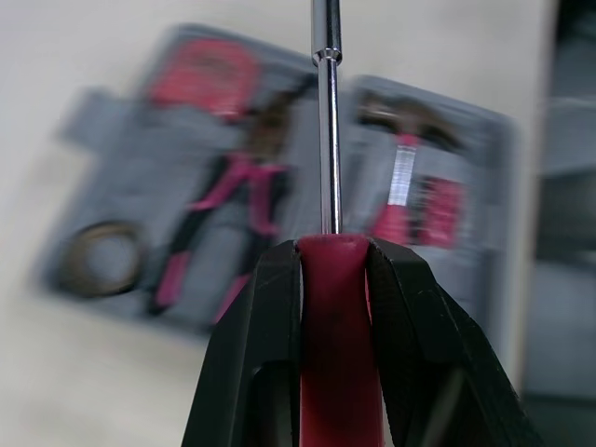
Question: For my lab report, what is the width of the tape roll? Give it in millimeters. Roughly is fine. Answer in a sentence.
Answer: From the image, the width of the tape roll is estimated at 41 millimetres.

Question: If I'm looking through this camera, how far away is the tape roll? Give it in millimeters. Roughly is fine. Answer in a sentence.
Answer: The tape roll lies at roughly 191 millimetres from the camera.

